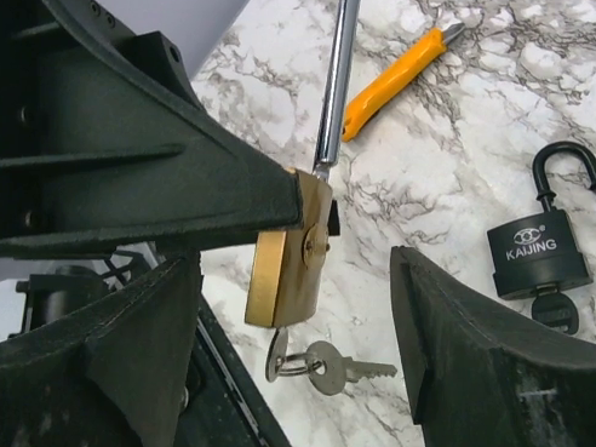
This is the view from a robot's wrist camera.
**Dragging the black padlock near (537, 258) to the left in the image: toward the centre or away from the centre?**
Toward the centre.

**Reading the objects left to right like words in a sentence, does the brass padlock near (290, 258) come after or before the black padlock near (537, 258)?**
Before.

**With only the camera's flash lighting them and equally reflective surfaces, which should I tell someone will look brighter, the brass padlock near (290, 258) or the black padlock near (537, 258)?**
The brass padlock.

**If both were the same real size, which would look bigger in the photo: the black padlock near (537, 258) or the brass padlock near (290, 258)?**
The brass padlock.

